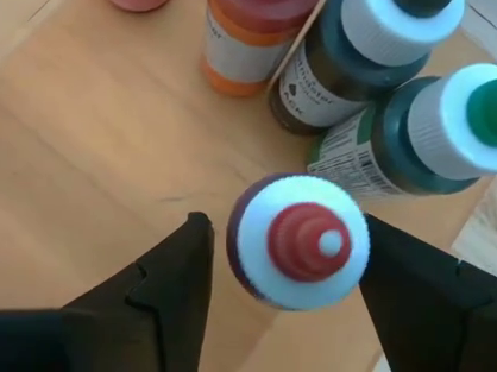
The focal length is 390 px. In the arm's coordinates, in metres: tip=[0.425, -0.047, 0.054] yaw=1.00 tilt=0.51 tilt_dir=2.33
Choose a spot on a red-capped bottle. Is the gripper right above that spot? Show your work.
Red-capped bottle: at (295, 240)
Going straight down, the gripper lands at: (283, 225)
Offset right in the image ≈ -0.006 m, ignoring height (the point only appears right of the landing spot because of the viewpoint)
Offset up in the image ≈ -0.002 m
Image right, in the arm's axes = (cos(yaw), sin(yaw)) = (cos(1.00), sin(1.00)) = (0.540, 0.841)
Image up, in the arm's axes = (-sin(yaw), cos(yaw)) = (-0.841, 0.540)
Move = offset right · image right + offset up · image up = -0.006 · (0.540, 0.841) + (-0.002) · (-0.841, 0.540) = (-0.002, -0.006) m
Target = tip + move = (0.425, -0.047) + (-0.002, -0.006) = (0.423, -0.053) m
Distance to move = √((-0.002)² + (-0.006)²) = 0.006 m
Lined up (within 0.02 m)? 0.006 < 0.02, so yes
